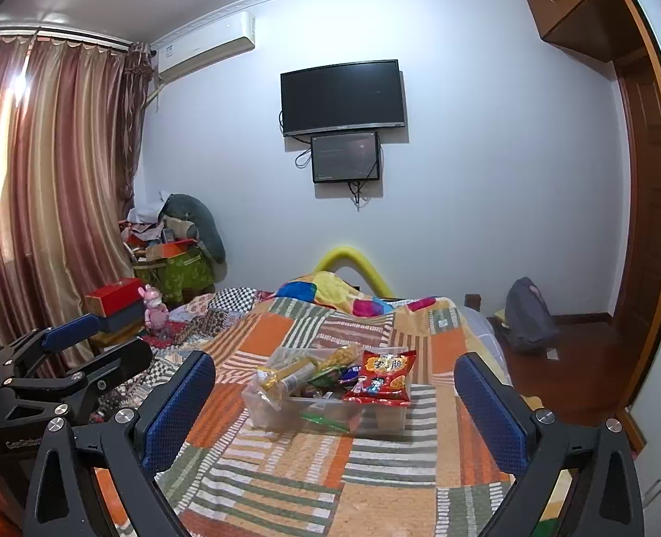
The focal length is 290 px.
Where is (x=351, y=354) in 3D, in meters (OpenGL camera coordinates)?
(0.036, -0.144, -0.468)

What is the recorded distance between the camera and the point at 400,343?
0.763 meters

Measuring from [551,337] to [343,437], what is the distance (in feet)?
4.956

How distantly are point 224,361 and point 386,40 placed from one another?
6.185 feet

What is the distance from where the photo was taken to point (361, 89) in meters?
1.412

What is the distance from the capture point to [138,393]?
68.6cm

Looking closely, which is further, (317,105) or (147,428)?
(317,105)

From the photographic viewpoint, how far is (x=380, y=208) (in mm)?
1662

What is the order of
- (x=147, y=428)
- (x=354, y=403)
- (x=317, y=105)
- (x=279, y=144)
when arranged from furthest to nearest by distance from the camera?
(x=279, y=144), (x=317, y=105), (x=354, y=403), (x=147, y=428)

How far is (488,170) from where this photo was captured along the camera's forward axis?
1.441 meters

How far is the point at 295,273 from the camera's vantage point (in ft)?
6.231

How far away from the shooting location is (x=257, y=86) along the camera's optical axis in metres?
1.591

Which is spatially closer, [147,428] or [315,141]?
[147,428]

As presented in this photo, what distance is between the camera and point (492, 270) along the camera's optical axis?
1.601 meters

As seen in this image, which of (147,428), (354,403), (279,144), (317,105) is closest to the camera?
(147,428)

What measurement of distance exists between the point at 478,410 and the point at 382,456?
12.83 inches

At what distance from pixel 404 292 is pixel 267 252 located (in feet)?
3.072

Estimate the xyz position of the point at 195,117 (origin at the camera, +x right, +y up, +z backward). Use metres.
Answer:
(-0.993, 1.117, -1.737)

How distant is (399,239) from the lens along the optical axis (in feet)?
5.534

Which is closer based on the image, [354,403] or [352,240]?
[354,403]

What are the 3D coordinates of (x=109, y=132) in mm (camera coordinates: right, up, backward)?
(-1659, 1035, -1490)

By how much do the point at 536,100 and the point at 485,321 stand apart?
5.000 feet

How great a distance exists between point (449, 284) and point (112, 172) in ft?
8.294
